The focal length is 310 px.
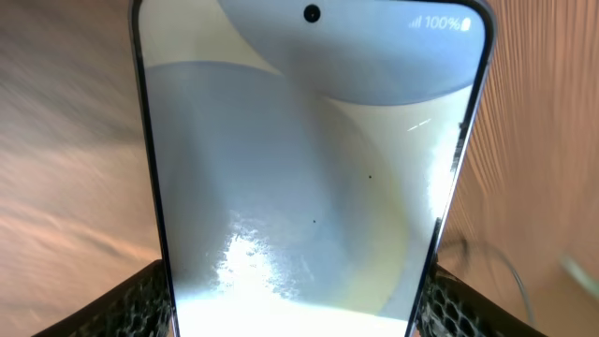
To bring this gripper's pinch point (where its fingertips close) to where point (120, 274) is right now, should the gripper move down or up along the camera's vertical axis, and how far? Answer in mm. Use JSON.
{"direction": "down", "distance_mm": 38}

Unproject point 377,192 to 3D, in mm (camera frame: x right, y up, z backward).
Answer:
(19, -6, -77)

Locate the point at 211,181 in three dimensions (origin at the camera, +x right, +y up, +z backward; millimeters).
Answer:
(-22, -3, -76)

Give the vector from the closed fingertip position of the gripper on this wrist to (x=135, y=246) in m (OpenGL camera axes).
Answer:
(-0.104, -0.016, -0.097)

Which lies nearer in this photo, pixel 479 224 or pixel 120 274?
pixel 120 274

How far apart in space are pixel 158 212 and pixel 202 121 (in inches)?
1.10

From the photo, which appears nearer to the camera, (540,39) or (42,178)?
(42,178)

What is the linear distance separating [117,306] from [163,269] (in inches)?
0.80

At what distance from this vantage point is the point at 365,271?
85 millimetres

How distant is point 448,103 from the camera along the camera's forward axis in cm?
6.7

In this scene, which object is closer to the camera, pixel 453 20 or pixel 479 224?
pixel 453 20

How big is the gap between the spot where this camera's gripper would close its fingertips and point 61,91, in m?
0.121

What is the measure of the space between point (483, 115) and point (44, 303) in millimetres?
339

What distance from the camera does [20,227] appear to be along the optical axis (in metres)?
0.155

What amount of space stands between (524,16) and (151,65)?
0.735 feet

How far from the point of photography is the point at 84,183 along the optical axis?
15.3cm

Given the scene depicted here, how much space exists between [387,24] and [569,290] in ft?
3.170

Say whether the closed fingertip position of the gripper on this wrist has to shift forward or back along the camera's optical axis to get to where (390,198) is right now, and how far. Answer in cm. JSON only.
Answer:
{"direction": "back", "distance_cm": 1.8}

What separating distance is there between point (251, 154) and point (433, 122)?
0.141 ft

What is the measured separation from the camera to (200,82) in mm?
67

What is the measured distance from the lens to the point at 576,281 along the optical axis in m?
0.724

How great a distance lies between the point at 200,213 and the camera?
7.9 cm

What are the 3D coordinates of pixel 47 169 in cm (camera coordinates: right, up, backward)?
(-11.9, 0.0, -14.2)

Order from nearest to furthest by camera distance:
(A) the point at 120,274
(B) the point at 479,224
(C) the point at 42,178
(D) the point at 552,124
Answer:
(C) the point at 42,178 → (A) the point at 120,274 → (D) the point at 552,124 → (B) the point at 479,224

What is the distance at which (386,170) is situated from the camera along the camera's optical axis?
74 mm

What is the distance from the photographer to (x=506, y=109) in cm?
24.5

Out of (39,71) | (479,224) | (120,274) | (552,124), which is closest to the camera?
(39,71)
